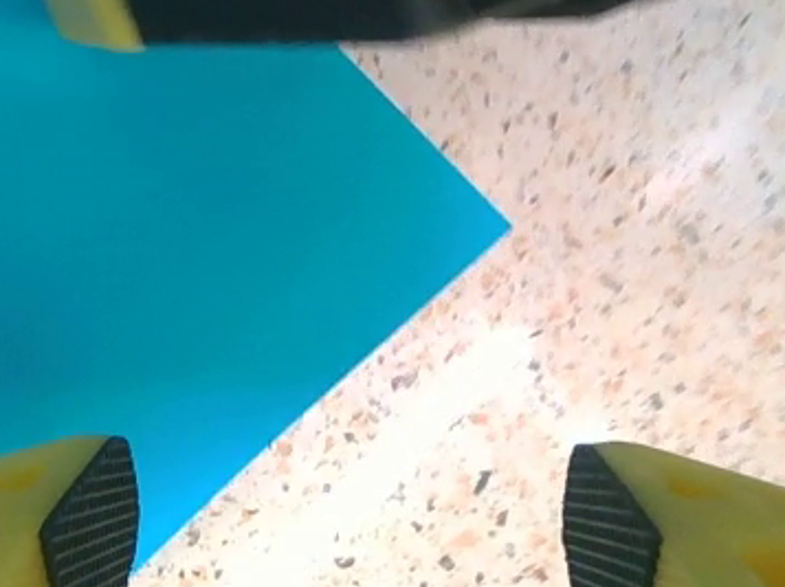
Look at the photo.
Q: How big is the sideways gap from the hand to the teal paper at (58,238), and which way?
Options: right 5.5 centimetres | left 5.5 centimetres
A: left 5.5 centimetres
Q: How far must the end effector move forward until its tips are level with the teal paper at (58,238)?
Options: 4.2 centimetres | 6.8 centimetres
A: 6.8 centimetres
